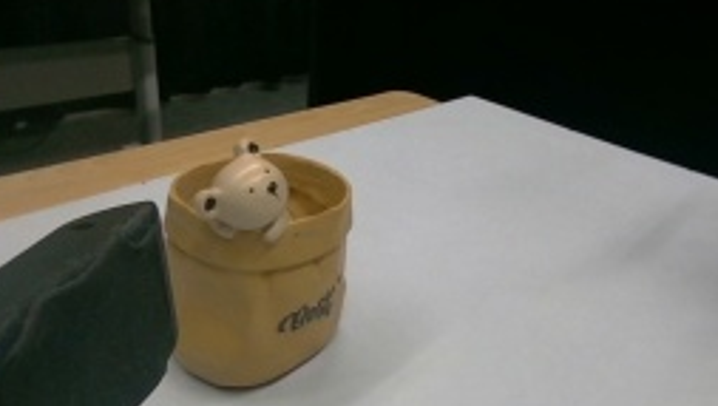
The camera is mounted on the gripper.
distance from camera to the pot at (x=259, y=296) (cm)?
24.3 cm from the camera.
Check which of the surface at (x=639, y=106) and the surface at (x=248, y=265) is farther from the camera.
Probably the surface at (x=639, y=106).
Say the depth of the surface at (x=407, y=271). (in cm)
That's 36.6 cm.
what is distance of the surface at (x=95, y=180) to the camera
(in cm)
The depth is 47.1 cm.
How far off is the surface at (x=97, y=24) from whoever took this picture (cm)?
209.0 cm, roughly.
